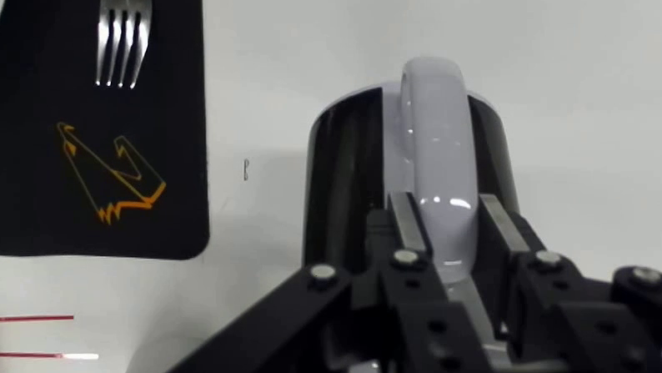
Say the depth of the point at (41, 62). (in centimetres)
33.5 centimetres

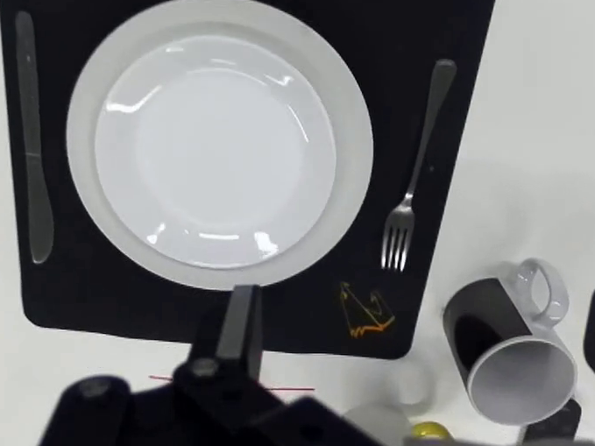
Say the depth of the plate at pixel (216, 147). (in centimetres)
51.4 centimetres

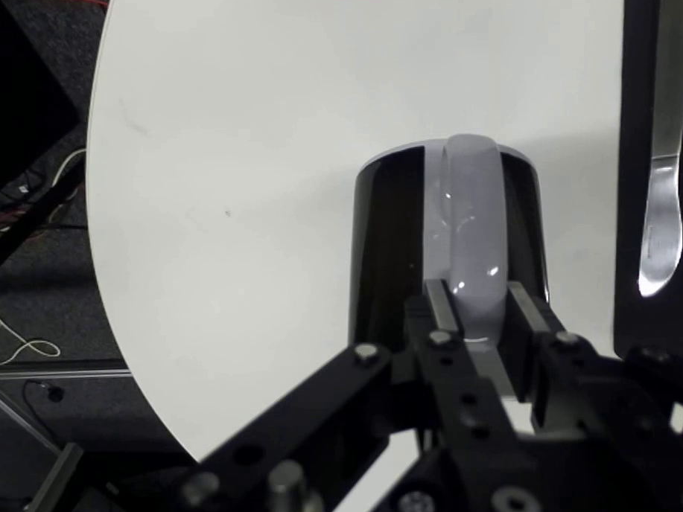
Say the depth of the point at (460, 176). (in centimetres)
17.6 centimetres

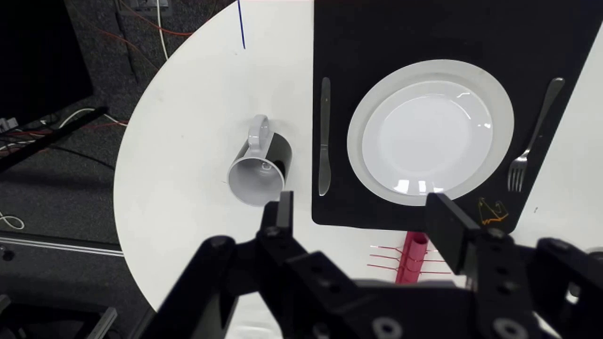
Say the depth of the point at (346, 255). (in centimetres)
68.1 centimetres

